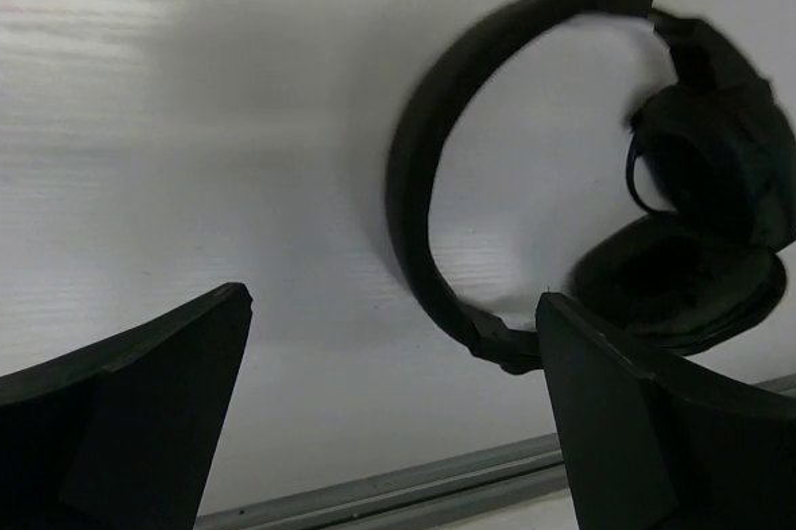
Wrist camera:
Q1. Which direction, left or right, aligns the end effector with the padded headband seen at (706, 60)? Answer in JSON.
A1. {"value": "right"}

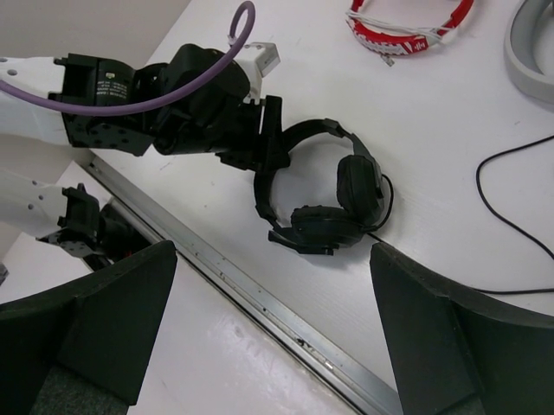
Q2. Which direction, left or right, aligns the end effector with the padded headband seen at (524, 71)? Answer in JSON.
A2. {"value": "right"}

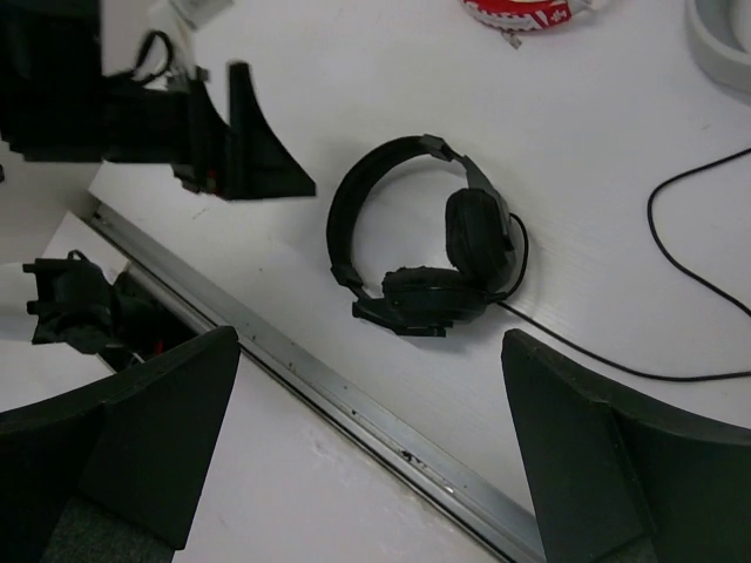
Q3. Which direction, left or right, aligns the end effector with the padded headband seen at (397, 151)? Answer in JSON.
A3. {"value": "right"}

